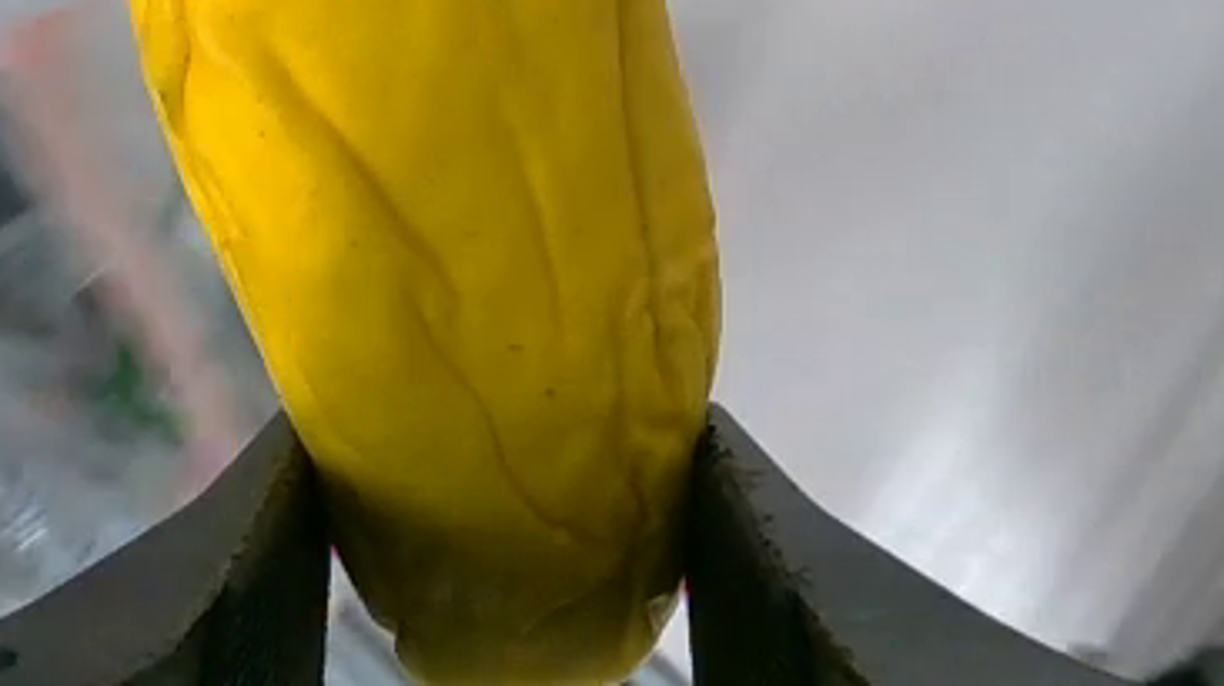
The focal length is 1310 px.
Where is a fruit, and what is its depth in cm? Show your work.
Location: (423, 78)
Endpoints: (170, 147), (673, 51)
Apparent size = √((673 - 170)² + (147 - 51)²) = 512 px
True size ≈ 4.6 cm
Depth = focal length · true size / apparent size = 1310 · 4.6 / 512 = 11.8 cm
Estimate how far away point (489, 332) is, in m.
0.118
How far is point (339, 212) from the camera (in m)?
0.112
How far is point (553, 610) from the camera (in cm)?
13.7
